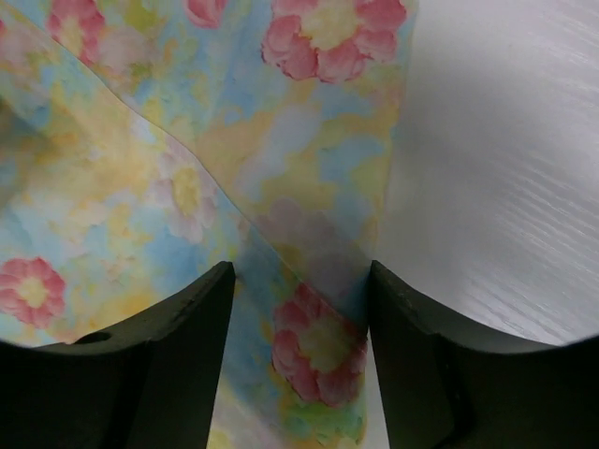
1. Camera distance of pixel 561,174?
Pixel 561,174 is at a depth of 12.8 centimetres.
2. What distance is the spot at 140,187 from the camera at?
The spot at 140,187 sits 18.3 centimetres from the camera.
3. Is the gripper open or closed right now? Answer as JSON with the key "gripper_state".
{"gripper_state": "open"}
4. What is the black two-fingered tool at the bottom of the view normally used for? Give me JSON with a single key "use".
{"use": "grasping and holding objects"}
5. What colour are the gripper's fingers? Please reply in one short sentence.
The gripper's fingers are black.
